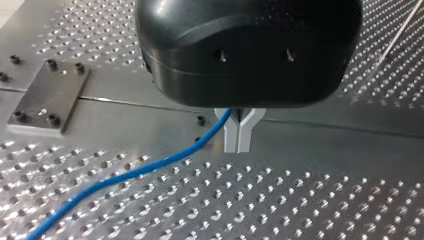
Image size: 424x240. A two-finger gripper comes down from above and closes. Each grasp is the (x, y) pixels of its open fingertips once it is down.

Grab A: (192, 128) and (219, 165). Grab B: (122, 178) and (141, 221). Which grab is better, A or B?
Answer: A

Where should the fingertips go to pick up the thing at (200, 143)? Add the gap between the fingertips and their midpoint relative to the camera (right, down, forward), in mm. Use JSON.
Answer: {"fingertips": [[188, 134], [217, 161]], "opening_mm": 36, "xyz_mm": [-11, 15, 256]}

